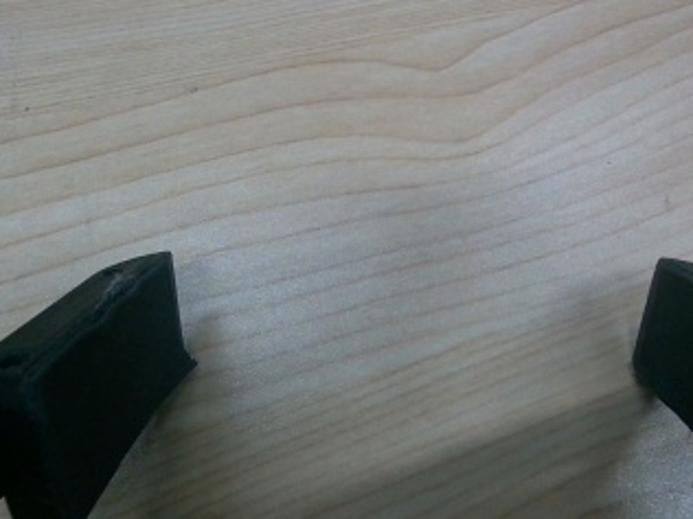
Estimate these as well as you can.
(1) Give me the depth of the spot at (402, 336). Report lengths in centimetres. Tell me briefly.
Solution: Approximately 10 cm.
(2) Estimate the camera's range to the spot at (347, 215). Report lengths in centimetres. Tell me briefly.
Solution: Estimated at 11 cm.
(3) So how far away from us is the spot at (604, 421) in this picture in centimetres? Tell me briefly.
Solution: Roughly 9 cm.
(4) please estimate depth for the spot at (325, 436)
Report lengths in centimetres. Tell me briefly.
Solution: The spot at (325, 436) sits about 9 cm away.
